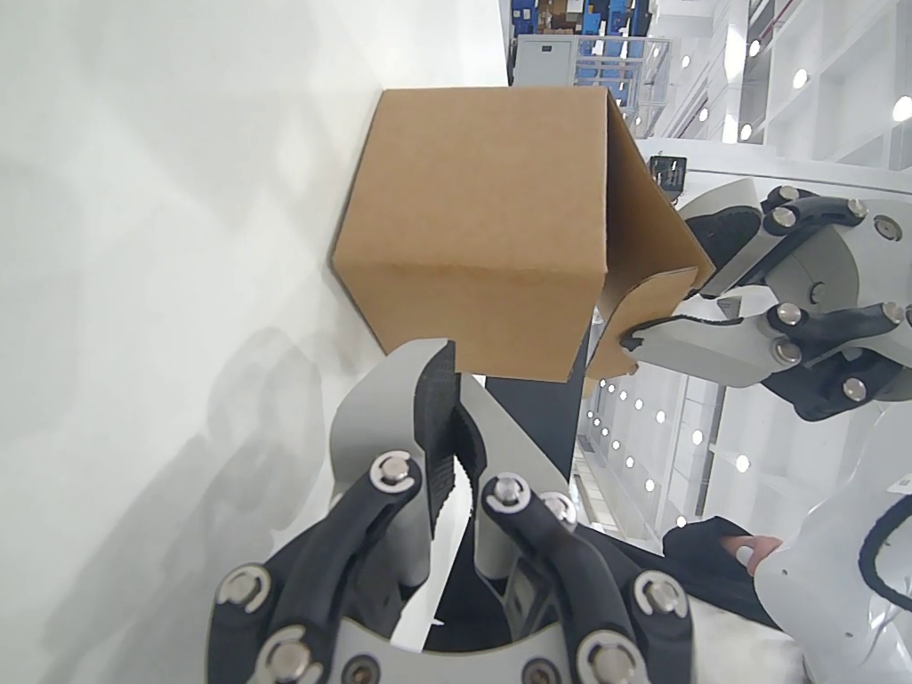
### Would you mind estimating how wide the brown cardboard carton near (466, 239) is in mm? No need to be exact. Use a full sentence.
Width-wise, the brown cardboard carton near (466, 239) comes in at 108 mm.

